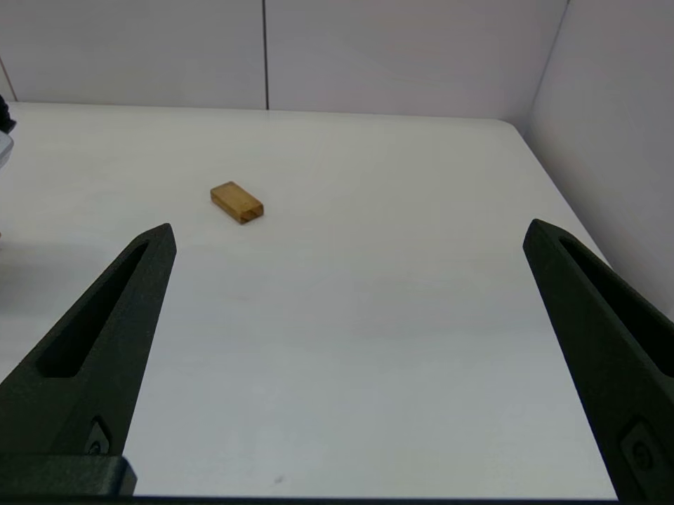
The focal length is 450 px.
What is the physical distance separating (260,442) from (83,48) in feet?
1.955

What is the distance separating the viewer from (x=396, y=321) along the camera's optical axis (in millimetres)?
342

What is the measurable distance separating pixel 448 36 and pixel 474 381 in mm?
469

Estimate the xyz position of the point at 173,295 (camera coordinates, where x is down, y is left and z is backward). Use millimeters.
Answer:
(34, 129, -348)

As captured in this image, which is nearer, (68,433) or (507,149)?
(68,433)

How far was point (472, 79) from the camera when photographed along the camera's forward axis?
631 millimetres

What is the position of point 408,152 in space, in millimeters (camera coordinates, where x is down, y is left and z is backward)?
(-124, -88, -570)

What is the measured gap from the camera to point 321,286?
1.206 feet

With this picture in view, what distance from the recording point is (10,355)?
0.293 meters

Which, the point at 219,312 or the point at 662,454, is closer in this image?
the point at 662,454

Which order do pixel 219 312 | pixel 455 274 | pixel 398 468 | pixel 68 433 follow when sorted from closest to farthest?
1. pixel 68 433
2. pixel 398 468
3. pixel 219 312
4. pixel 455 274

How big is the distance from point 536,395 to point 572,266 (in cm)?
22.6

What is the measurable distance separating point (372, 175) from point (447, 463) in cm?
33.4

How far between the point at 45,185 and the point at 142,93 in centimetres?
23.2

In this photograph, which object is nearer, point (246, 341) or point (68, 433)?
point (68, 433)

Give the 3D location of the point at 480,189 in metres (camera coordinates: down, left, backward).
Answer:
(-0.069, -0.155, -0.506)

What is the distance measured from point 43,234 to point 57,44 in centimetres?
34.6

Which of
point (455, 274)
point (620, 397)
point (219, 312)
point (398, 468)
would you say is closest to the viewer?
point (620, 397)

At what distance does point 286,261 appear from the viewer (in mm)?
391

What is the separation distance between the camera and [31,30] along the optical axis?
0.578m

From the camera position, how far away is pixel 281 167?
52.4 centimetres

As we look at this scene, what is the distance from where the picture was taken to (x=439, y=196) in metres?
0.490

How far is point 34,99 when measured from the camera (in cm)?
63.7
